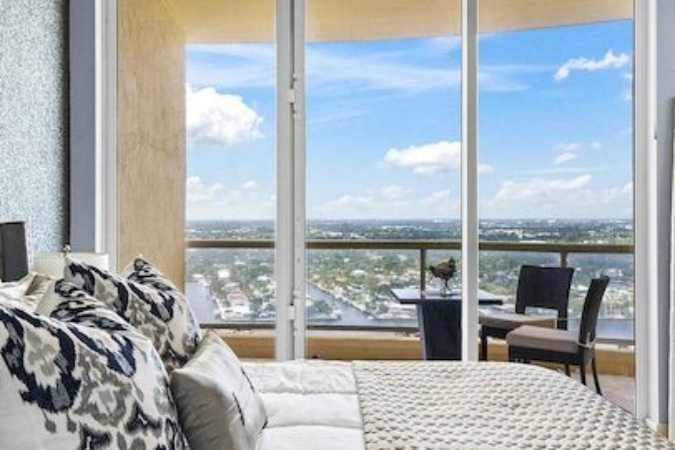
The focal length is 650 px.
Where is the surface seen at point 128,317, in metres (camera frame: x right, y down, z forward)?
(-0.47, 0.21, 1.47)

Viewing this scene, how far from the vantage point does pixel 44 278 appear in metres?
2.04

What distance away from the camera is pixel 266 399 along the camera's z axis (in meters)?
1.85

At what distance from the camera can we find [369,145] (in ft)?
11.7

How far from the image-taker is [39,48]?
9.90 feet

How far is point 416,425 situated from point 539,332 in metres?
2.08

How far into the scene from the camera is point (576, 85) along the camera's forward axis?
3.55 meters

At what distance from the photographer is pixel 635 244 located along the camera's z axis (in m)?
3.57

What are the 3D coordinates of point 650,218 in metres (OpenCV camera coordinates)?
(1.68, -0.03, 3.53)

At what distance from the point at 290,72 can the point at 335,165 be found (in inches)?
21.8

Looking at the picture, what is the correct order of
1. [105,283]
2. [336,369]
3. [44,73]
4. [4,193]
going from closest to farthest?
[105,283]
[336,369]
[4,193]
[44,73]

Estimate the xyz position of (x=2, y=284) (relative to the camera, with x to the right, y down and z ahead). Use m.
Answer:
(-1.05, 0.19, 2.04)

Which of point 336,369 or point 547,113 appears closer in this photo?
point 336,369

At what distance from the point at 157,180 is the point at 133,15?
2.97ft

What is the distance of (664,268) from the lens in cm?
350

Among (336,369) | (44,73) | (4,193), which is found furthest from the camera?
(44,73)

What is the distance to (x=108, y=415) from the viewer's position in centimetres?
102

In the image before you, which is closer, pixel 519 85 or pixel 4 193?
pixel 4 193

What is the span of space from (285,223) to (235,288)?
0.45 m

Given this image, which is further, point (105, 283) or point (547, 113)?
point (547, 113)

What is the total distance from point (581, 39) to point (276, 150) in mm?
1743

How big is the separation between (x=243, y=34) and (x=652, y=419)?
301 centimetres

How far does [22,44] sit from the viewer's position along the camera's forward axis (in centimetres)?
281
